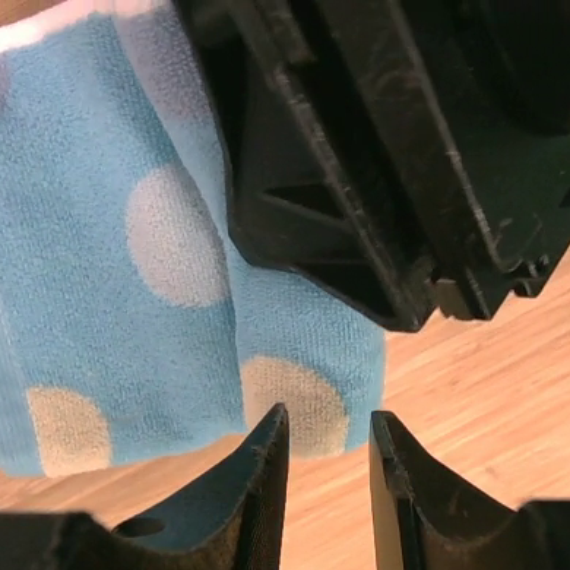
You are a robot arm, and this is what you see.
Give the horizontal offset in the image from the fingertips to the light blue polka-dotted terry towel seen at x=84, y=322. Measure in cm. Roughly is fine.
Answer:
Approximately 8 centimetres to the left.
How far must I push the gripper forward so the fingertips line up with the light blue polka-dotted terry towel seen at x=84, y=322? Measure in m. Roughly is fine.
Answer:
0.05 metres or so.
